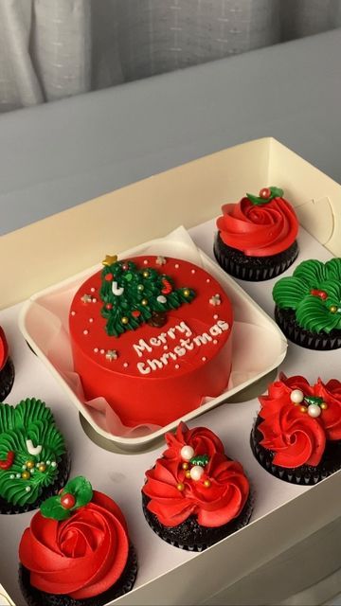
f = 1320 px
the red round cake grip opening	112 mm
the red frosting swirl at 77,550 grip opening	61 mm
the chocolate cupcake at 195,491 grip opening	64 mm
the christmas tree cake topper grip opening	61 mm
